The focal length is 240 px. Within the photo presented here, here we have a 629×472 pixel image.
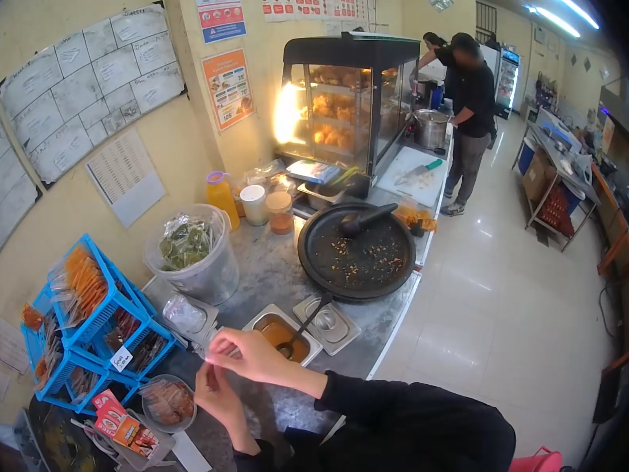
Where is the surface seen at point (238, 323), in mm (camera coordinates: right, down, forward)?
(-218, 260, 656)

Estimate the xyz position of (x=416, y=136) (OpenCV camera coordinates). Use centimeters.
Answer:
(66.4, -62.4, 135.8)

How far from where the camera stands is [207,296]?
65.4 centimetres

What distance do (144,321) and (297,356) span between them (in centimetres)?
38.6

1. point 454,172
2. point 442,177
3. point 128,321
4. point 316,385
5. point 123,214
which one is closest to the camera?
point 316,385

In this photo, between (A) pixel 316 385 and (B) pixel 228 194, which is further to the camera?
(B) pixel 228 194

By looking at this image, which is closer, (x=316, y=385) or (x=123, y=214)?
(x=316, y=385)

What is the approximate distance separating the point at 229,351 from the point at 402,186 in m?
0.96

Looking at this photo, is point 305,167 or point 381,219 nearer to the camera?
point 381,219

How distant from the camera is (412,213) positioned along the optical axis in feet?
2.79

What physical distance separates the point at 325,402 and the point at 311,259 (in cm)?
46.3

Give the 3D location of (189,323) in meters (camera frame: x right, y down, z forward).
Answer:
(-0.327, 0.234, 0.552)

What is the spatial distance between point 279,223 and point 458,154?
1733 mm

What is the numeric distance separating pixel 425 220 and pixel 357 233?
0.976 ft

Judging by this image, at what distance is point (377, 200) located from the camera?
1.00 metres

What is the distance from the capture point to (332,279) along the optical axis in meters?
0.69

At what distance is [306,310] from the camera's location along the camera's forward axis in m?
0.67

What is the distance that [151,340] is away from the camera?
1.680ft

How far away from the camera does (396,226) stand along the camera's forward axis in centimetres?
80.8

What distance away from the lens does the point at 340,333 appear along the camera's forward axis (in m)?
0.62

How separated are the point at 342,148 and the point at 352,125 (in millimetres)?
112

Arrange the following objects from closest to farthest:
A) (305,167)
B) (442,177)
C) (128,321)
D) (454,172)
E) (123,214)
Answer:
1. (128,321)
2. (123,214)
3. (305,167)
4. (442,177)
5. (454,172)

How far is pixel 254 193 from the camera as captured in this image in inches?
32.80
